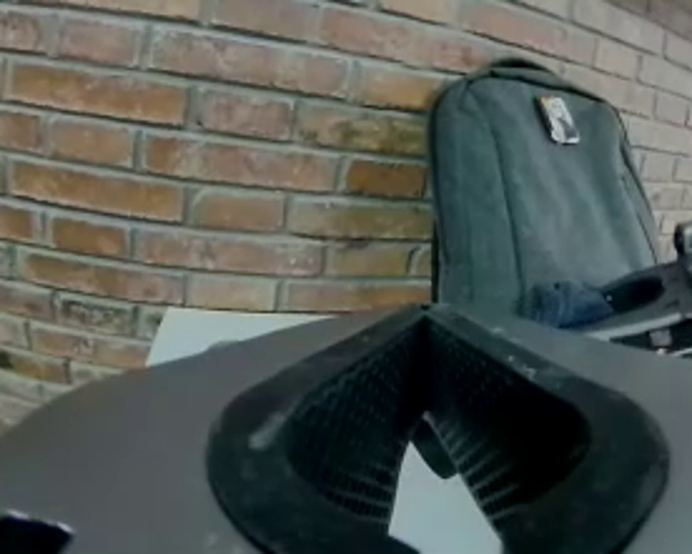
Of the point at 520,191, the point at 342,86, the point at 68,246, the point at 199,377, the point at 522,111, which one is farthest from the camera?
the point at 68,246

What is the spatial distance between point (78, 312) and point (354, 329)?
1.779ft

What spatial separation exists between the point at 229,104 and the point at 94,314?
346 millimetres

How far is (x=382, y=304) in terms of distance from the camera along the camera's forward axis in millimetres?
570

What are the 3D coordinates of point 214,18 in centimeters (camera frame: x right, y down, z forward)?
(-15.9, -26.8, 34.5)

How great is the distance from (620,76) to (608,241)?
36.5 centimetres

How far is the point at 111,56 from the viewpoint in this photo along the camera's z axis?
0.350m

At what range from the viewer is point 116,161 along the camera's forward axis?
412 millimetres

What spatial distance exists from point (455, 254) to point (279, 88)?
0.882 ft

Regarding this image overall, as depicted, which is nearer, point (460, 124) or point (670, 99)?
point (460, 124)

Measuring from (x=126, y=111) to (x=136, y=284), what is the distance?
220mm

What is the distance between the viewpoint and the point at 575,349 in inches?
3.39

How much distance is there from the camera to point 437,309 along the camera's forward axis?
112 millimetres

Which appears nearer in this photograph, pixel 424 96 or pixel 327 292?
pixel 424 96

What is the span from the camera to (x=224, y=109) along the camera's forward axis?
399 mm

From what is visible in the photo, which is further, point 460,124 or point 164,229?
point 164,229

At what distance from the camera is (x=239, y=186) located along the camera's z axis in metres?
0.450

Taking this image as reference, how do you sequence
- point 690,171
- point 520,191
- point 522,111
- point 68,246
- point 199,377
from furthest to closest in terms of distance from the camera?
point 690,171 → point 68,246 → point 522,111 → point 520,191 → point 199,377

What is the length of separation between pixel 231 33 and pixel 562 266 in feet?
1.373

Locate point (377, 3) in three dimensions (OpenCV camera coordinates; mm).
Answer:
(28, -311, 357)

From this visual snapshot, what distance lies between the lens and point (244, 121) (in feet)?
1.343

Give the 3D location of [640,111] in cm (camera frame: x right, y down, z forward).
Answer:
(51.2, -24.9, 48.9)

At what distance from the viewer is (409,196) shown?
491 millimetres
